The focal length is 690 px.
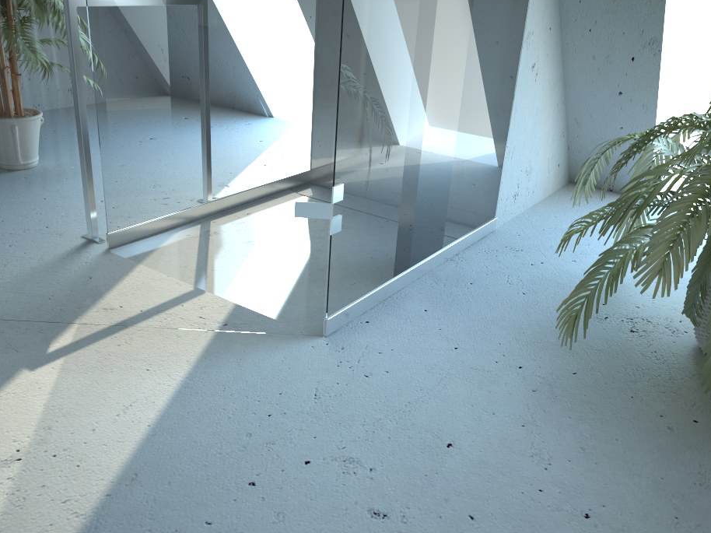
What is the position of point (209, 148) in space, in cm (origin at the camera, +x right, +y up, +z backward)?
(-39, 31, -183)

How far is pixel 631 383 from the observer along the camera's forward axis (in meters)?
1.93

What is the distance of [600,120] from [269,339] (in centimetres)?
212

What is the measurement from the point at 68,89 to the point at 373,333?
1.08 meters

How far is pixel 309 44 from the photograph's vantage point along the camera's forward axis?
1.73 meters

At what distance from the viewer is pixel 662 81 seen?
9.88ft

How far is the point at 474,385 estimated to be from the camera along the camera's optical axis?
1.87m

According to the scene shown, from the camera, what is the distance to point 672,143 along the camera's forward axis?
2.16 m

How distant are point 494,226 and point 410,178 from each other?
87 cm

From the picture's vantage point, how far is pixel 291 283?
6.53 ft

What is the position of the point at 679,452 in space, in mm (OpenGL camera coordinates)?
(779, -447, -1662)

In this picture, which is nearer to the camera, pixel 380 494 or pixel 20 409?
pixel 380 494

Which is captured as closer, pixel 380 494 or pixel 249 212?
pixel 380 494

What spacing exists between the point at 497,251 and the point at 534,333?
0.67 meters

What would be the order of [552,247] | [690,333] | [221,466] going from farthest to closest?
[552,247], [690,333], [221,466]

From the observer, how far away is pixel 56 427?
1591mm

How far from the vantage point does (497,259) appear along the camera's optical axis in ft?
8.88

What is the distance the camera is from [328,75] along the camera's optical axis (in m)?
1.76

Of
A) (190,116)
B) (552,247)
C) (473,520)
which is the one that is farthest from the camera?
(552,247)

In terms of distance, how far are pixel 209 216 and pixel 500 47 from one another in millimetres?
1303

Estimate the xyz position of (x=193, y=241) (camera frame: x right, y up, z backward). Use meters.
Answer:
(-0.46, 0.07, -1.93)

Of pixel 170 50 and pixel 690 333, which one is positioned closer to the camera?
pixel 170 50

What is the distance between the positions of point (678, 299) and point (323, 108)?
1503 millimetres
